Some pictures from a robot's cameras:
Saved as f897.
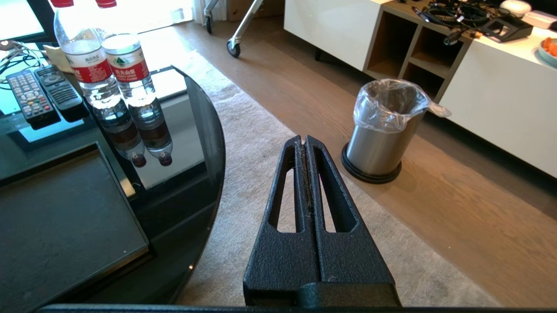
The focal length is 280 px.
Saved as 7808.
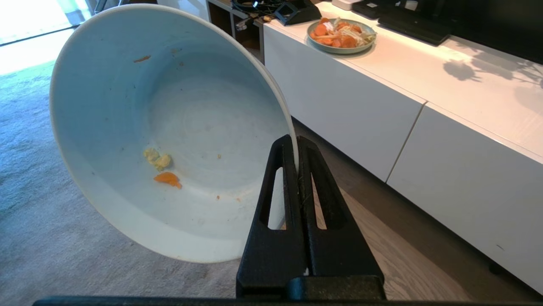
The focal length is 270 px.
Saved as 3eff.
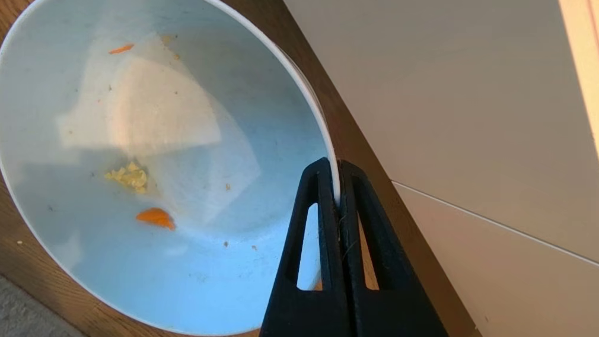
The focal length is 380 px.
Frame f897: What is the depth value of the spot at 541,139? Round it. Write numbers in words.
Ninety-one centimetres.
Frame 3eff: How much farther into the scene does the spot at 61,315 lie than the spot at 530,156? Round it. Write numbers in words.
Twenty-three centimetres.
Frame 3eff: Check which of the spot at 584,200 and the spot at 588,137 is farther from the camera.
The spot at 584,200.
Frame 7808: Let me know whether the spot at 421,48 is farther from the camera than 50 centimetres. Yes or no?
Yes.
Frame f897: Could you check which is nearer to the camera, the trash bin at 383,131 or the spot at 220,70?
The trash bin at 383,131.
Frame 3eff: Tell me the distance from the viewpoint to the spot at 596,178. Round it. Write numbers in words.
Twenty-five centimetres.
